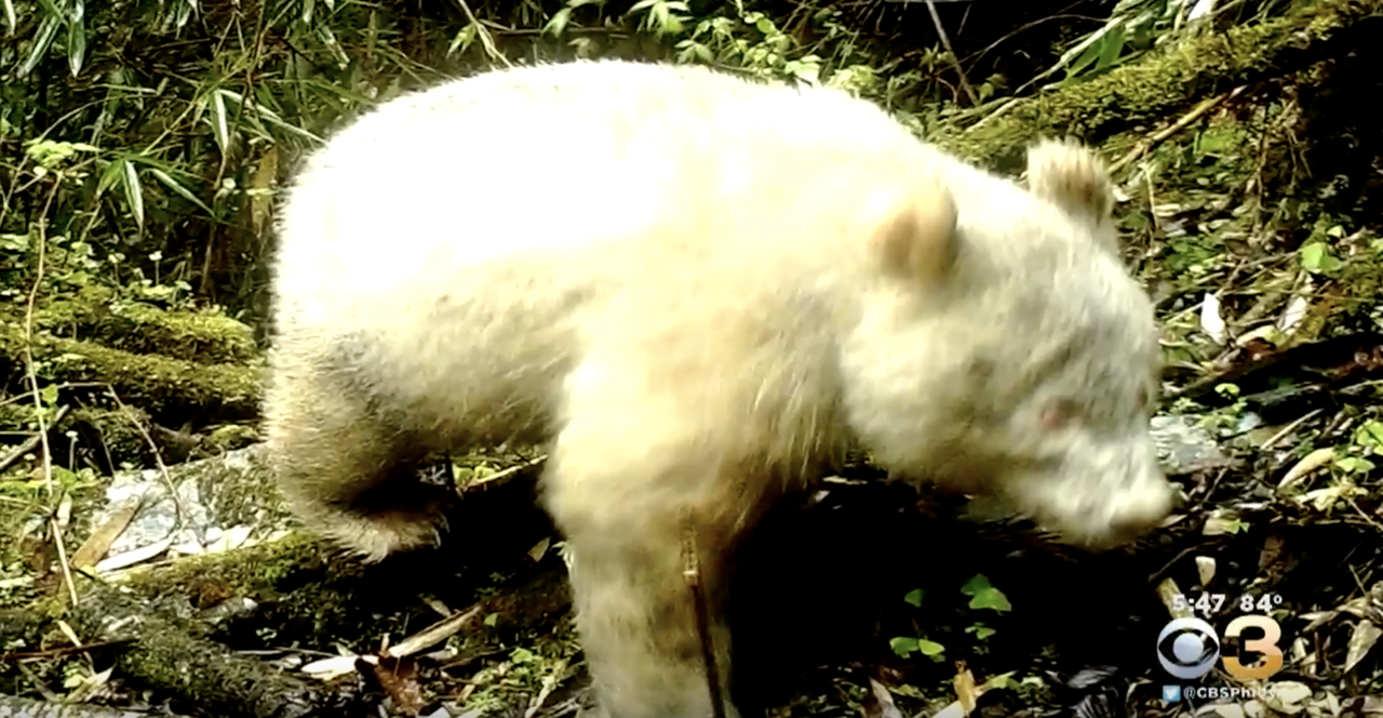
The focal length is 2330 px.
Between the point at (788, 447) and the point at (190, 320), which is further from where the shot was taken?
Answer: point at (190, 320)
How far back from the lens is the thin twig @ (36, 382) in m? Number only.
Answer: 2.89
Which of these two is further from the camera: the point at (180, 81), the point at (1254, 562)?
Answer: point at (180, 81)
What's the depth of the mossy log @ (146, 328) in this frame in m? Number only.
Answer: 3.04
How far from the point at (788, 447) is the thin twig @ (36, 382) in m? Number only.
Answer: 1.10
